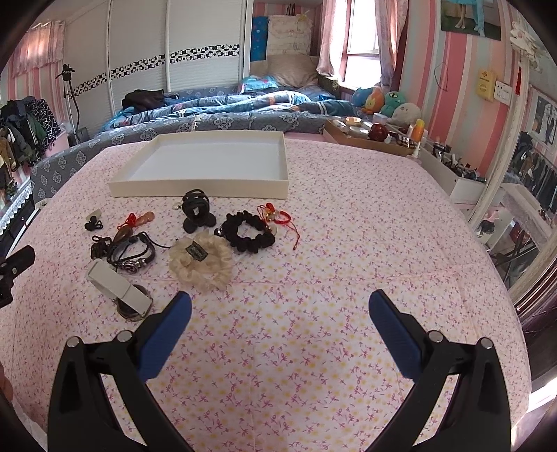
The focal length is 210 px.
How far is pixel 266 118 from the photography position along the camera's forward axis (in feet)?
2.675

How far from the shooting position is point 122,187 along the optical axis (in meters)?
0.303

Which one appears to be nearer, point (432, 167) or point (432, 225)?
point (432, 225)

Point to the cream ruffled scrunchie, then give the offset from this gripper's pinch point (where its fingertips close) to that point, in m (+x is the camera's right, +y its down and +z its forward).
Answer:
[200, 259], offset (-0.088, -0.002, 0.096)

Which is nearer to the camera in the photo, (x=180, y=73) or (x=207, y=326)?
(x=207, y=326)

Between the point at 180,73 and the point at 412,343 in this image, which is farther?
the point at 180,73

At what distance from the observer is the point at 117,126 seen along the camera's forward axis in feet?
4.495

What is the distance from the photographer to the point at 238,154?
1.465 ft

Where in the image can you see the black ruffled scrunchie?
(249,231)

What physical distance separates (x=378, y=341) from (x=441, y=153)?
76.8 cm

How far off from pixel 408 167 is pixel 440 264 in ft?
1.110

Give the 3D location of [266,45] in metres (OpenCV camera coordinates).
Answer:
(-0.157, -2.361, 2.000)

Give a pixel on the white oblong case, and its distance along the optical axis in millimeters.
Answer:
(117, 283), 159 millimeters

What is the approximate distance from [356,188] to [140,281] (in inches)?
14.90

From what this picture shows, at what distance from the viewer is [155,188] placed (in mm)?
311

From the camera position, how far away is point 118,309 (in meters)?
0.166

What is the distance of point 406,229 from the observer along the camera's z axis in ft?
1.006

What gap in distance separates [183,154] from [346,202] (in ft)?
1.216

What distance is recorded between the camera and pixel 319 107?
3.292 ft

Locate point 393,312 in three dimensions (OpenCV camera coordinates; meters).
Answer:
(0.051, 0.037, 0.080)
